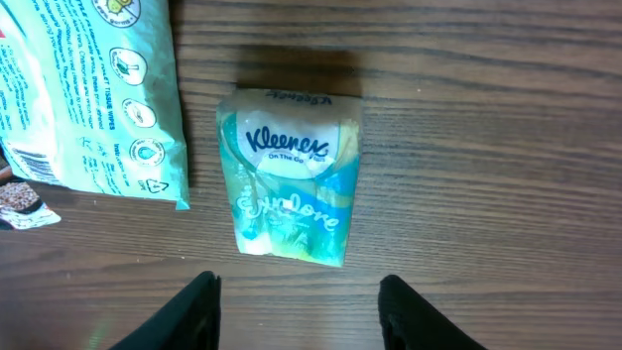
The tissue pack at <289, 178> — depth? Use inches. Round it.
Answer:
Somewhere near 5 inches.
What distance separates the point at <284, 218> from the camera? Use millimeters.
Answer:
Looks like 134 millimeters.
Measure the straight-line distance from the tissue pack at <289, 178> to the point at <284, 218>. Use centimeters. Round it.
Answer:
The distance is about 2 centimeters.
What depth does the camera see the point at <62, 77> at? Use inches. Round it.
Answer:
Roughly 4 inches.
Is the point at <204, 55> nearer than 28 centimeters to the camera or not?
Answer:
yes
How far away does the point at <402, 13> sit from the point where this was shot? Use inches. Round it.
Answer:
I'd say 4 inches.
